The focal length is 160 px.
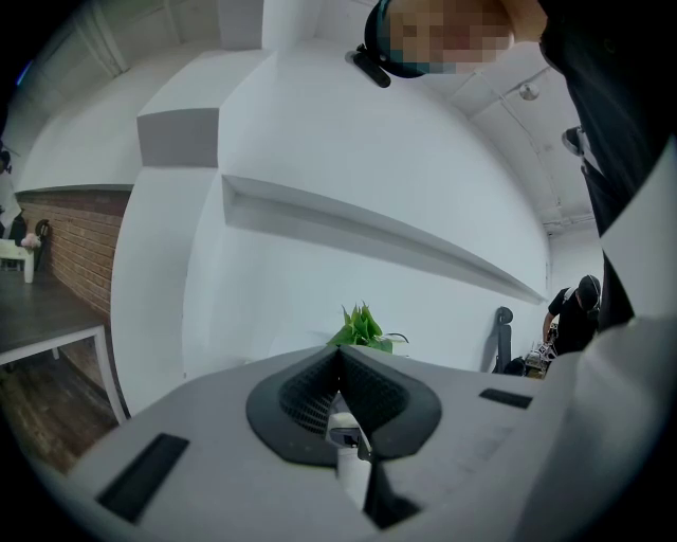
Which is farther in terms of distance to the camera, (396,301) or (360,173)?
(396,301)

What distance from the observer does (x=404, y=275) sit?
80.5 centimetres

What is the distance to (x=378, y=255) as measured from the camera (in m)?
0.768

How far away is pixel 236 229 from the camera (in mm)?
602

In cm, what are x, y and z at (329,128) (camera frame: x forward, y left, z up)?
(55.4, 3.8, 60.0)

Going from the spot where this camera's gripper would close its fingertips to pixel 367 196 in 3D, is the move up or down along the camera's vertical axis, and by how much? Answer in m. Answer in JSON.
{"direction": "up", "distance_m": 0.331}

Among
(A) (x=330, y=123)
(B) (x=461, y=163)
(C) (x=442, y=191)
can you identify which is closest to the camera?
(A) (x=330, y=123)

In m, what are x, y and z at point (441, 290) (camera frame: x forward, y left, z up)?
(0.877, -0.635, -0.136)

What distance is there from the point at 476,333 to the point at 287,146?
66.52 inches

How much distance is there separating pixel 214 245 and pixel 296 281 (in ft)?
1.191

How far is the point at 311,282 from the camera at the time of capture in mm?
675

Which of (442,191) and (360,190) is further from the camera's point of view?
(442,191)

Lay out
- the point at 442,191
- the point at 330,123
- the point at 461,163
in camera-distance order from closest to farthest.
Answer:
1. the point at 330,123
2. the point at 442,191
3. the point at 461,163

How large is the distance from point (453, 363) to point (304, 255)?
1.233 meters

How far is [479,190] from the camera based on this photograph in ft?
2.745

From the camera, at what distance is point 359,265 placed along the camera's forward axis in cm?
73.8

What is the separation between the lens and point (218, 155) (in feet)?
1.272

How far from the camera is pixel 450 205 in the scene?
28.00 inches

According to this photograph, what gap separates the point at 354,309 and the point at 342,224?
1.472 ft

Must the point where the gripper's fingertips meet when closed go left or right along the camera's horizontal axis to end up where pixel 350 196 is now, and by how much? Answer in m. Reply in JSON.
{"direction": "right", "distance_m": 0.038}

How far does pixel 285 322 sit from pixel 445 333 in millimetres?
969

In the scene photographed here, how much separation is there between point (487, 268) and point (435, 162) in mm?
873

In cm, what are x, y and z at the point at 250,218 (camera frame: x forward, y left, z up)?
(62.0, 37.9, 21.5)

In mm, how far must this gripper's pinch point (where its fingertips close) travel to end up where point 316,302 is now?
581

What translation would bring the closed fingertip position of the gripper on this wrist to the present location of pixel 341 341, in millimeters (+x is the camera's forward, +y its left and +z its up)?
(265, 1, -128)

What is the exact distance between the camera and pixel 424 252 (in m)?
0.855
